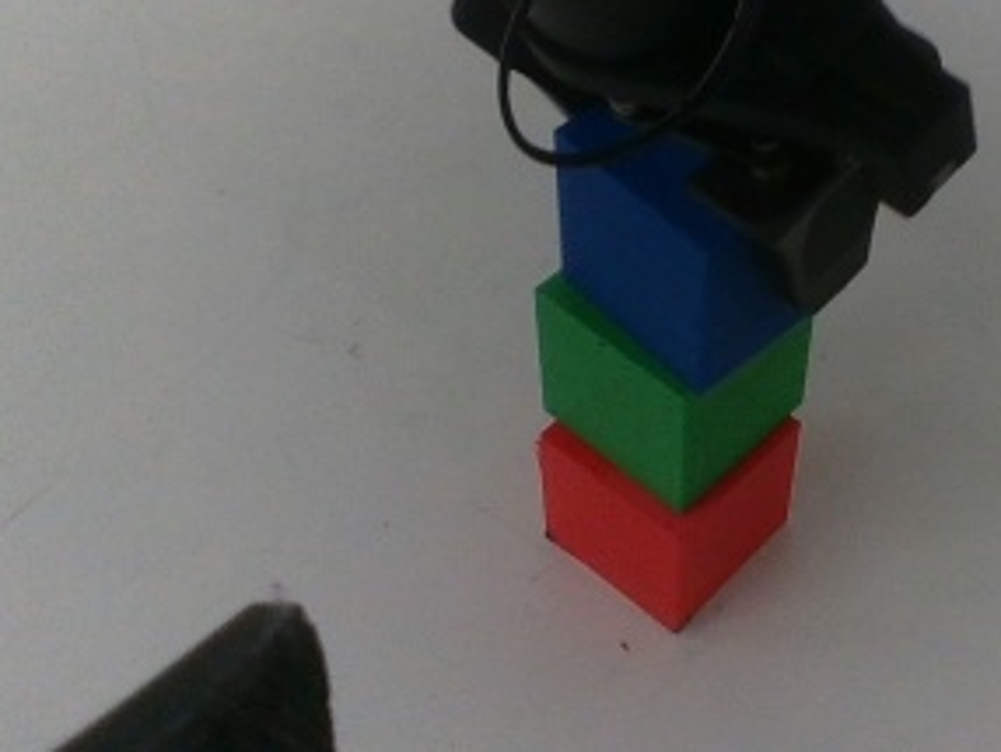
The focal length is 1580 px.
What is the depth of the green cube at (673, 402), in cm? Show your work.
Real span ≈ 6.1 cm
Edge pixels: (543, 380), (781, 421)
Span in the image = √((781 - 543)² + (421 - 380)²) = 242 px
Depth = focal length × real span / span in the image = 1580 × 6.1 / 242 = 39.8 cm
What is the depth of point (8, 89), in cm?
54.9
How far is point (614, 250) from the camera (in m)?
0.349
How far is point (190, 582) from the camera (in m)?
0.439
